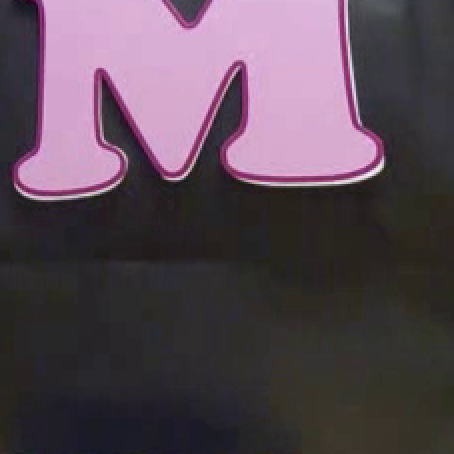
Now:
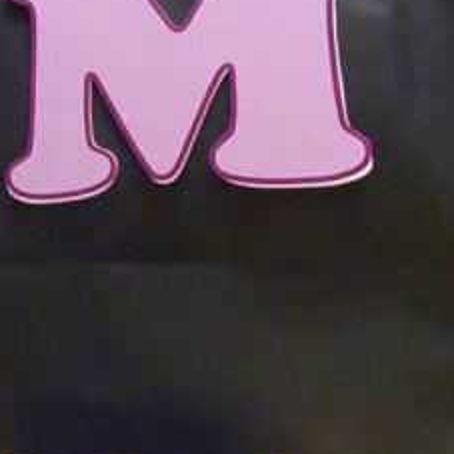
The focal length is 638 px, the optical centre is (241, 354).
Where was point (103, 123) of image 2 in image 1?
[112, 119]
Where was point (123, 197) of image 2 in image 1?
[132, 194]
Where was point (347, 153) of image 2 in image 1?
[358, 151]
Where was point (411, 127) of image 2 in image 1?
[421, 126]
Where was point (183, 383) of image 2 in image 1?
[190, 382]
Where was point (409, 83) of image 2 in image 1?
[420, 82]
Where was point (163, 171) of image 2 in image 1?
[173, 168]
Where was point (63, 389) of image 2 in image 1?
[68, 388]
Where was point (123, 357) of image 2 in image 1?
[129, 355]
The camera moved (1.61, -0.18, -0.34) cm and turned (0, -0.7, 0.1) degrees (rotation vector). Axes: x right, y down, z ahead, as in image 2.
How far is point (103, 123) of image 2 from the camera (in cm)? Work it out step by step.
Match in image 1: (112, 119)
Lens distortion: too large to triangulate
Depth ~ 60.2 cm
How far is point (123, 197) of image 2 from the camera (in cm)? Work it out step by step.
Match in image 1: (132, 194)
Lens distortion: too large to triangulate
Depth ~ 62.3 cm
